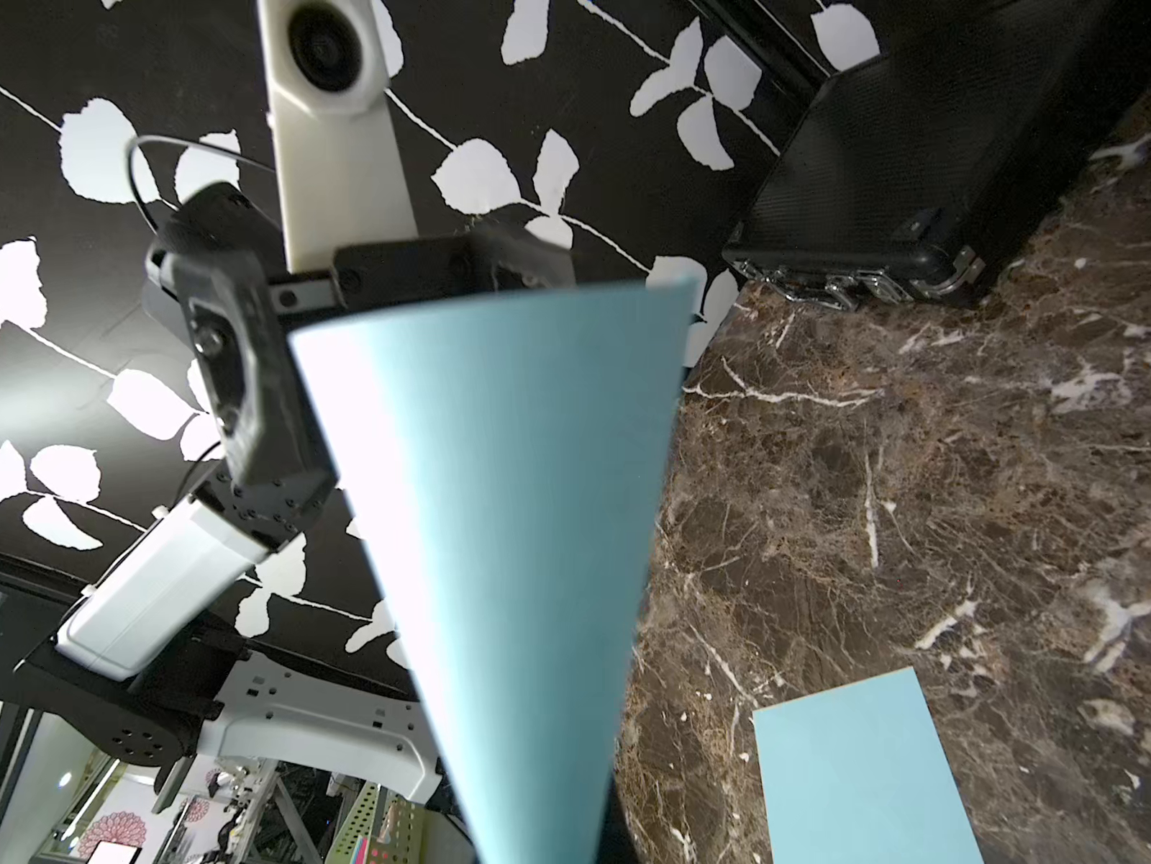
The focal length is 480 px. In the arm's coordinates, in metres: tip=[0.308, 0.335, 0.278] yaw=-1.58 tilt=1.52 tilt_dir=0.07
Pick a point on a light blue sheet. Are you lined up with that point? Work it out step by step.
Light blue sheet: at (860, 793)
Spot straight below the gripper: below the picture
Gap right in the picture ≈ -0.075 m
Gap up in the picture ≈ 0.084 m
Picture right, in the arm's axes = (cos(yaw), sin(yaw)) = (cos(-1.58), sin(-1.58)) = (-0.009, -1.000)
Picture up, in the arm's axes = (-sin(yaw), cos(yaw)) = (1.000, -0.009)
Move = gap right × picture right + gap up × picture up = -0.075 × (-0.009, -1.000) + 0.084 × (1.000, -0.009) = (0.085, 0.074) m
Target = tip + move = (0.308, 0.335) + (0.085, 0.074) = (0.393, 0.409) m
Distance to move = √(0.085² + 0.074²) = 0.113 m
Lined up (within 0.02 m)? 0.113 ≥ 0.02, so no
